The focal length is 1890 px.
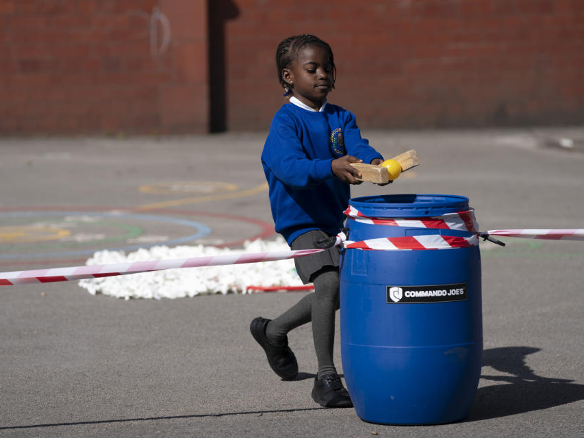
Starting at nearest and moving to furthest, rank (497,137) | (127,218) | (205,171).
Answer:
(127,218) → (205,171) → (497,137)

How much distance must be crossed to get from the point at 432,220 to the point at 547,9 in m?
34.1

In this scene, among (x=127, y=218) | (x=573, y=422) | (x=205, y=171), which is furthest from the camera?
(x=205, y=171)

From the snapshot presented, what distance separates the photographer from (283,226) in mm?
9648

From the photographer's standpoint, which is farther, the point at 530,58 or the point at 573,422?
the point at 530,58

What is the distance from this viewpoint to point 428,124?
42.7 meters

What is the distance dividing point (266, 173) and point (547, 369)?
77.4 inches

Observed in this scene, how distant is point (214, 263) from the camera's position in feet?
29.7

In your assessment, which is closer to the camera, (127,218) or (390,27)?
(127,218)

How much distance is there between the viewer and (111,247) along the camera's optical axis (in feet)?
59.2

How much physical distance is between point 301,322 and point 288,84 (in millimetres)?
1251

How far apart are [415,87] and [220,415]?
3367 centimetres

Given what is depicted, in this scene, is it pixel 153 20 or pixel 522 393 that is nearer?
pixel 522 393

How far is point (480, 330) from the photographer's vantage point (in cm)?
864

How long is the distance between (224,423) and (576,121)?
114ft

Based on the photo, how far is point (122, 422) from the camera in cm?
884

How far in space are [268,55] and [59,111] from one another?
4.88 meters

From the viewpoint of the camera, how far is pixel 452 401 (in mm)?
8479

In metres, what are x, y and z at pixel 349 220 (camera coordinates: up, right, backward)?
(0.00, 0.27, -8.73)

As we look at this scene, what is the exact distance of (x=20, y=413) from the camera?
9161 millimetres

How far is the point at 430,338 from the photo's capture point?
826 cm

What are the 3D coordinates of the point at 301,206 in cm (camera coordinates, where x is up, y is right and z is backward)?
(6, 5, -959)

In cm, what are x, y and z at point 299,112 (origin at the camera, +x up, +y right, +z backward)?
(54, 4, -963)
